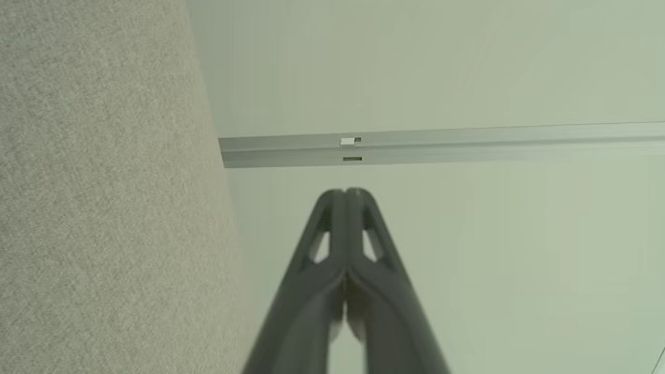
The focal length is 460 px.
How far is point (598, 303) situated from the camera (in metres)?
0.91

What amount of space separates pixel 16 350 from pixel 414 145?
637 millimetres

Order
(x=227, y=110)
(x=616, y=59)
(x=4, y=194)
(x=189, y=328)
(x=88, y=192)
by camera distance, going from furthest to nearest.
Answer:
1. (x=227, y=110)
2. (x=616, y=59)
3. (x=189, y=328)
4. (x=88, y=192)
5. (x=4, y=194)

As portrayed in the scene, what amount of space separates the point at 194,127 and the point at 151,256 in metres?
0.13

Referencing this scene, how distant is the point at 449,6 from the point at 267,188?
430 mm

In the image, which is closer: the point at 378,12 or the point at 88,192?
the point at 88,192

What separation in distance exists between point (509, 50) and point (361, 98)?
22.1 cm

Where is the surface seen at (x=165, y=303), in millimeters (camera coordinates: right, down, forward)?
(-110, 77, 303)

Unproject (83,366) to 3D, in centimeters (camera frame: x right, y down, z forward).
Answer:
(-11.9, 8.6, 21.8)

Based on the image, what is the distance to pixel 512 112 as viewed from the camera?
69.0 cm

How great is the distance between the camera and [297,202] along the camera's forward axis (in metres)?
0.84

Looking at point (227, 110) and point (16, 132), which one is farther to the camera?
point (227, 110)

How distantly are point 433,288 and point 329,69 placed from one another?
50.2cm

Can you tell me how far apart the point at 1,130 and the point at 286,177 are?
2.105 feet

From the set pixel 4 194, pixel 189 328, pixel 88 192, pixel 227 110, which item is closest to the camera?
pixel 4 194

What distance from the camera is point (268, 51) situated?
682 millimetres

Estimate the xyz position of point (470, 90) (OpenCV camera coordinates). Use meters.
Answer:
(0.204, -0.143, 0.675)

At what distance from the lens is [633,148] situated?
69.9cm

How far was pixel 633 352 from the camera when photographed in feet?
3.24

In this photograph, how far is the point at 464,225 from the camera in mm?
832

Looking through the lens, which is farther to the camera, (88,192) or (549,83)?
(549,83)

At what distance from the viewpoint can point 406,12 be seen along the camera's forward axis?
62.0 centimetres

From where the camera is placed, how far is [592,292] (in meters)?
0.90
